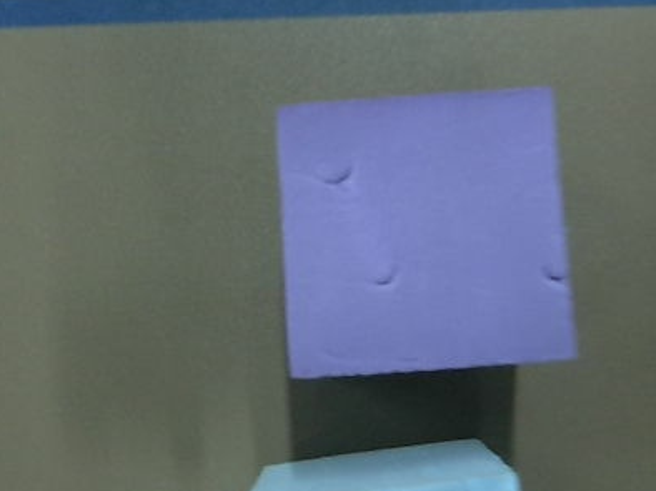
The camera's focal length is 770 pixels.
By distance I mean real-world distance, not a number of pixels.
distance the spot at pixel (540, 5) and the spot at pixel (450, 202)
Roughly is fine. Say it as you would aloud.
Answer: Ten centimetres.
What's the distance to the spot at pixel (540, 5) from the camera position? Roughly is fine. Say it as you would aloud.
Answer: Twenty-six centimetres.
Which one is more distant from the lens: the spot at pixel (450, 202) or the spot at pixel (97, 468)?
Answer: The spot at pixel (97, 468).
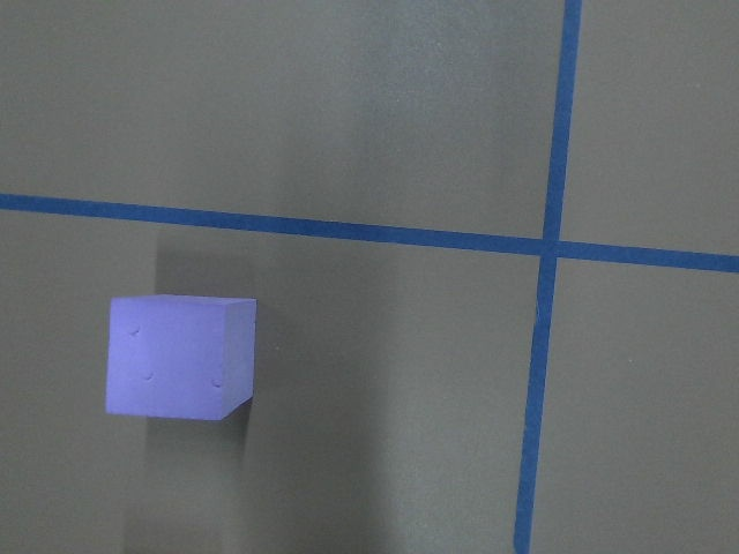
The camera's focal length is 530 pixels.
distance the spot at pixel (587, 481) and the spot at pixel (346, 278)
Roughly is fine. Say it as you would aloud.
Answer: Nineteen centimetres.
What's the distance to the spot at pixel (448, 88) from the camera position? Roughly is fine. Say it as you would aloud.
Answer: Thirty-three centimetres.
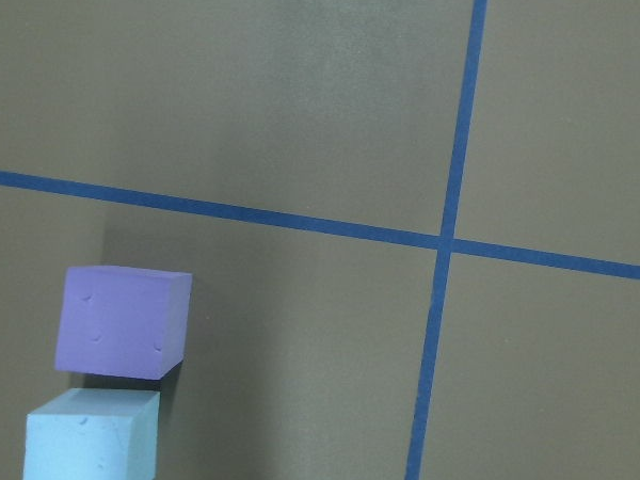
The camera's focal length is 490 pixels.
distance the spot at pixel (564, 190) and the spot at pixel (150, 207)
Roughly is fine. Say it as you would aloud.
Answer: Thirty centimetres.
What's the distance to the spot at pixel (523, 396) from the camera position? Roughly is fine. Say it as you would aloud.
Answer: Thirty-six centimetres.
